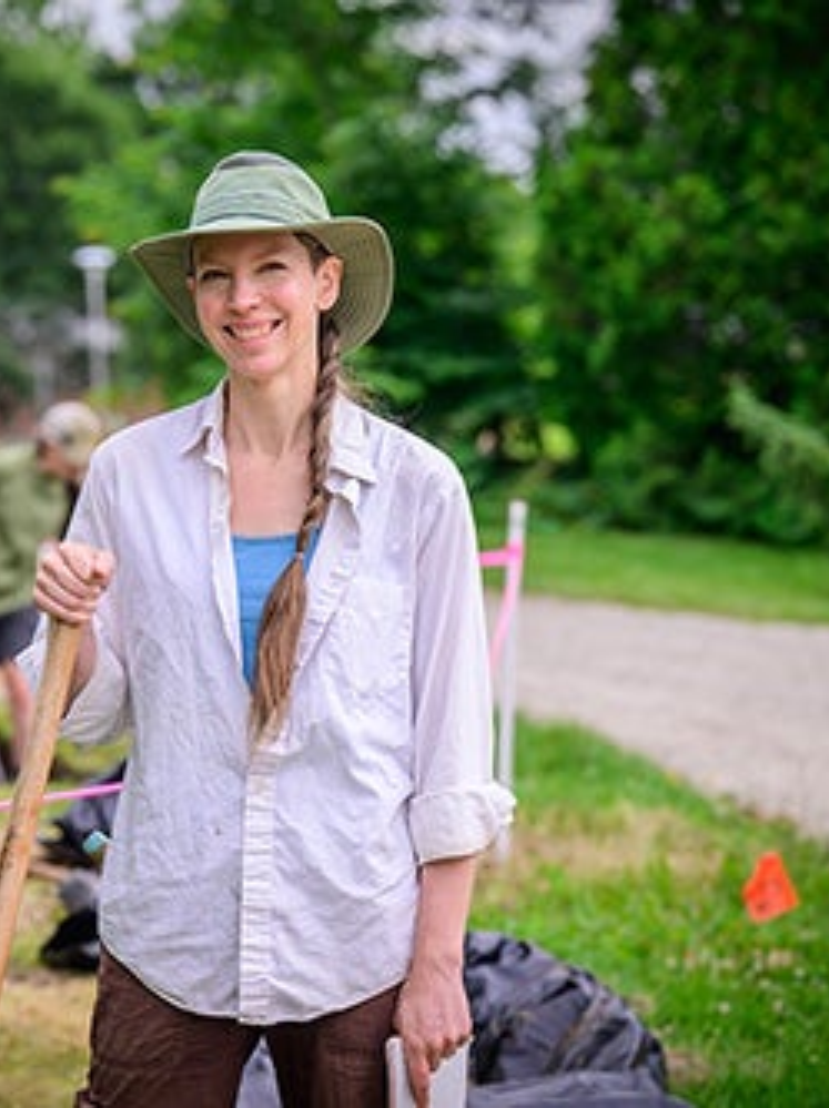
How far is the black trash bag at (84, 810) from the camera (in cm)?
531.6
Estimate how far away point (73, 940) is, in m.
4.555
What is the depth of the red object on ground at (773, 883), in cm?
457.0
